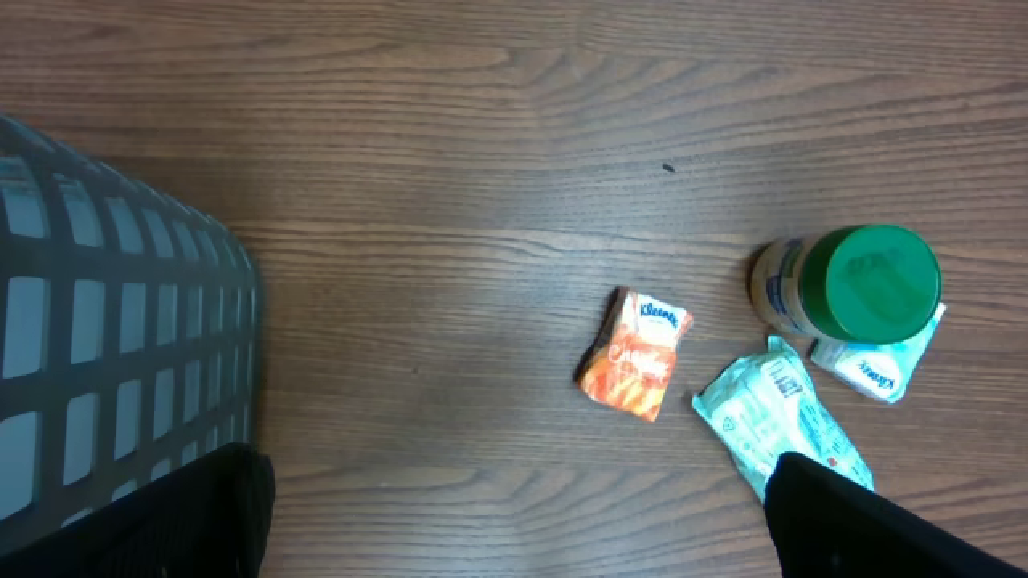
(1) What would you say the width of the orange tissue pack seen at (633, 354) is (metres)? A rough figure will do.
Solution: 0.05 m
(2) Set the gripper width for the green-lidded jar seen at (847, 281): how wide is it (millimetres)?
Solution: 61 mm
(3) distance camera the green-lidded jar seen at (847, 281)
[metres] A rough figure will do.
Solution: 0.28 m
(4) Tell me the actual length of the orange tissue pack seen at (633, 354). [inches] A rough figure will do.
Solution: 3 in
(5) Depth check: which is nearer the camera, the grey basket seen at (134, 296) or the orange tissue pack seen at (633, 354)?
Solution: The grey basket
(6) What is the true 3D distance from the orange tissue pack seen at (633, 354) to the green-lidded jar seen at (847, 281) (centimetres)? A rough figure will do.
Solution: 12 cm
